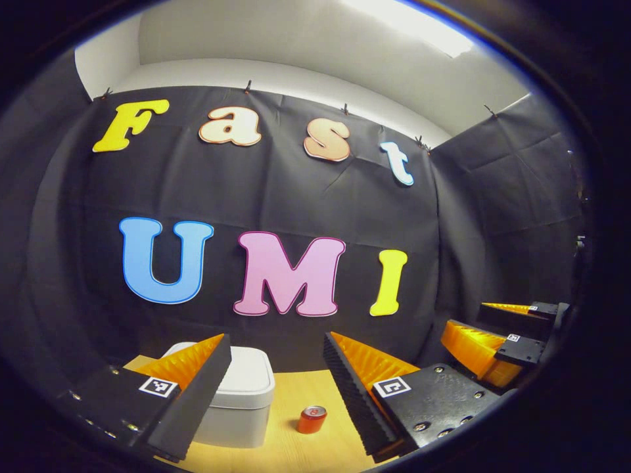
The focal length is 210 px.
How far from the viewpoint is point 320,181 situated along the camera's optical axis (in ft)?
2.482

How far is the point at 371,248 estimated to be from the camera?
787mm

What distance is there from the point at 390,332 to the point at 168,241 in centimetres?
96.4

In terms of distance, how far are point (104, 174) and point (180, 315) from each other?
2.278 ft

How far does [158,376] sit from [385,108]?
1569 millimetres

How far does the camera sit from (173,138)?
0.573m

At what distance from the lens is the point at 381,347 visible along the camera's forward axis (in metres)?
0.786

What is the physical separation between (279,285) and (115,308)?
2.121 ft

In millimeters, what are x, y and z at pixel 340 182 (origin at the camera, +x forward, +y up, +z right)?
(785, 236, 103)

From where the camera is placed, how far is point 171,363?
7.7 centimetres

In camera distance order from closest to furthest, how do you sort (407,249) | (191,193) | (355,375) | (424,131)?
(355,375), (191,193), (407,249), (424,131)

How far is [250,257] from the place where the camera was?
2.098 ft

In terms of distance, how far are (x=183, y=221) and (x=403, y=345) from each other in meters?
1.108

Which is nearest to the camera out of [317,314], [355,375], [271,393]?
[355,375]

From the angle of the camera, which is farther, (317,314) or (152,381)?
(317,314)

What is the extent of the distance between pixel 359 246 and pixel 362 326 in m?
0.359

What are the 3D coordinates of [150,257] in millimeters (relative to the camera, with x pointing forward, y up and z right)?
(521, -77, -524)

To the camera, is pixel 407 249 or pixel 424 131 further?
pixel 424 131

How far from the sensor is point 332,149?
0.807 m

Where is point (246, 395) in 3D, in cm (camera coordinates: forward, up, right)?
(22.5, -28.2, -9.1)

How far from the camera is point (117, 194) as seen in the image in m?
0.485

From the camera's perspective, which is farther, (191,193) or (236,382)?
(191,193)

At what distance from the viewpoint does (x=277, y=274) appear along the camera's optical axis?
0.661 m
